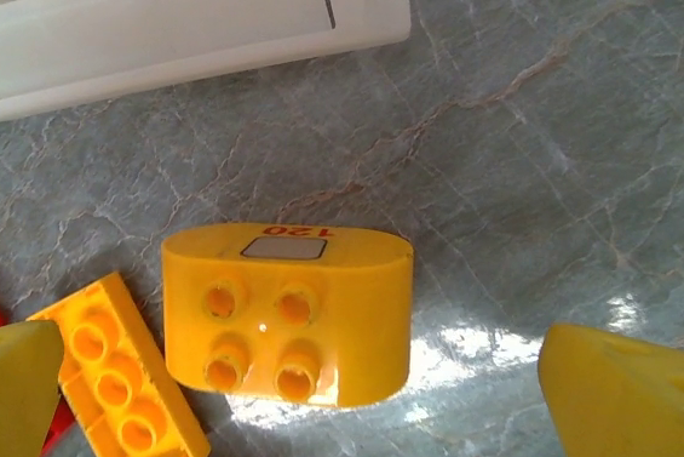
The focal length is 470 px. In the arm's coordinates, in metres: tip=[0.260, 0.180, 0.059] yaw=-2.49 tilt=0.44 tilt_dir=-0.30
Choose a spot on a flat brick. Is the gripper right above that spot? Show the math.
Flat brick: at (121, 378)
Spot straight below the gripper: (311, 331)
Offset right in the picture ≈ -0.064 m
Offset up in the picture ≈ -0.033 m
Picture right, in the arm's axes = (cos(yaw), sin(yaw)) = (cos(-2.49), sin(-2.49)) = (-0.795, -0.606)
Picture up, in the arm's axes = (-sin(yaw), cos(yaw)) = (0.606, -0.795)
Move = offset right × picture right + offset up × picture up = -0.064 × (-0.795, -0.606) + (-0.033) × (0.606, -0.795) = (0.031, 0.065) m
Target = tip + move = (0.260, 0.180) + (0.031, 0.065) = (0.291, 0.245) m
Length of the move = √(0.031² + 0.065²) = 0.072 m
Lined up (within 0.02 m)? 0.072 ≥ 0.02, so no
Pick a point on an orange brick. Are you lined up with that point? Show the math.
Orange brick: at (287, 314)
Spot straight below the gripper: (311, 331)
Offset right in the picture ≈ -0.005 m
Offset up in the picture ≈ 0.003 m
Picture right, in the arm's axes = (cos(yaw), sin(yaw)) = (cos(-2.49), sin(-2.49)) = (-0.795, -0.606)
Picture up, in the arm's axes = (-sin(yaw), cos(yaw)) = (0.606, -0.795)
Move = offset right × picture right + offset up × picture up = -0.005 × (-0.795, -0.606) + 0.003 × (0.606, -0.795) = (0.006, 0.001) m
Target = tip + move = (0.260, 0.180) + (0.006, 0.001) = (0.266, 0.181) m
Length of the move = √(0.006² + 0.001²) = 0.006 m
Lined up (within 0.02 m)? 0.006 < 0.02, so yes
